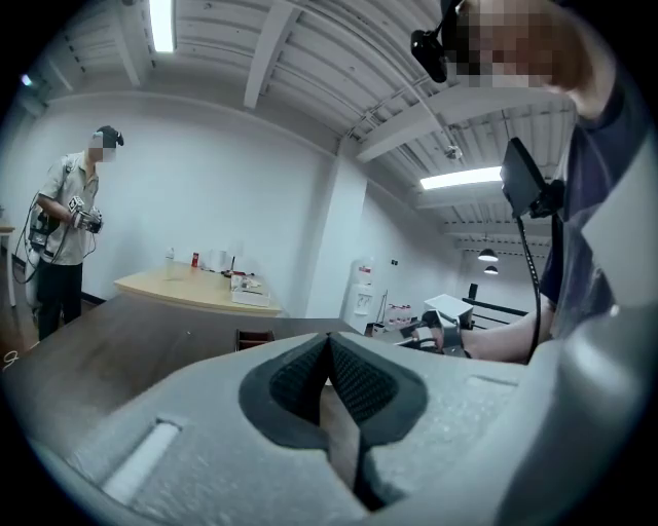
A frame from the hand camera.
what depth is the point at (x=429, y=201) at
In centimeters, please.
About 278.9 cm
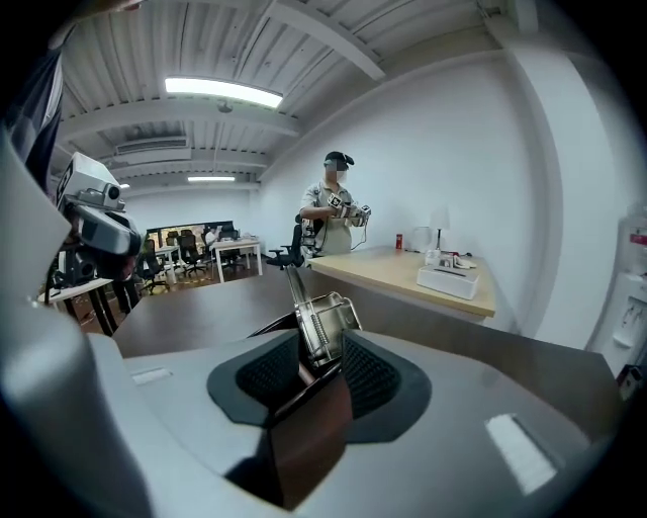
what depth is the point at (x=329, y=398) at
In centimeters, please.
About 15.1 cm
